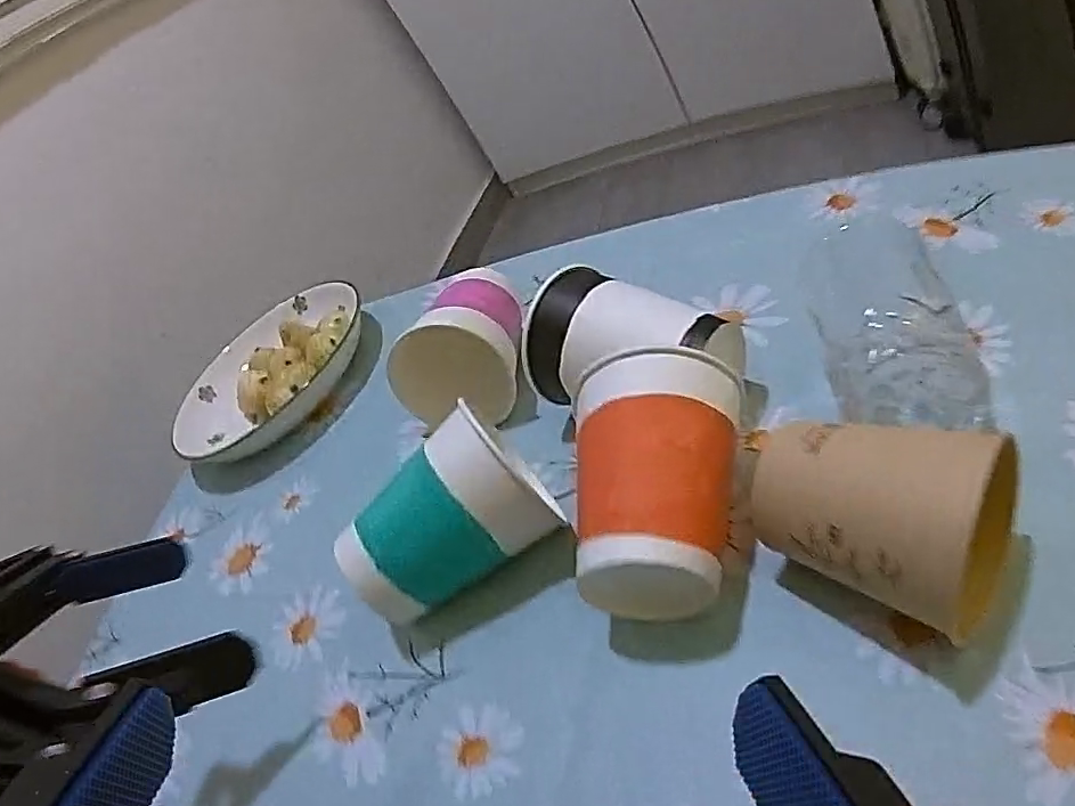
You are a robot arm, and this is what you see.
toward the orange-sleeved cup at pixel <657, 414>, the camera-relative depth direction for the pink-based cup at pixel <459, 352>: closer
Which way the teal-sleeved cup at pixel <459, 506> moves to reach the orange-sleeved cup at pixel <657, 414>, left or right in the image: right.
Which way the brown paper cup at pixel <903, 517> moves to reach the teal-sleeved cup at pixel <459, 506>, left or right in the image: left.
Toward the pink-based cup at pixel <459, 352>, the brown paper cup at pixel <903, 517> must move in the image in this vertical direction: up.
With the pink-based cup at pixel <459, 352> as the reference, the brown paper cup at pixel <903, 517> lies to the right in the picture.
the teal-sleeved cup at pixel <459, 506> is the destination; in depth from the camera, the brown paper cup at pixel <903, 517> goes farther
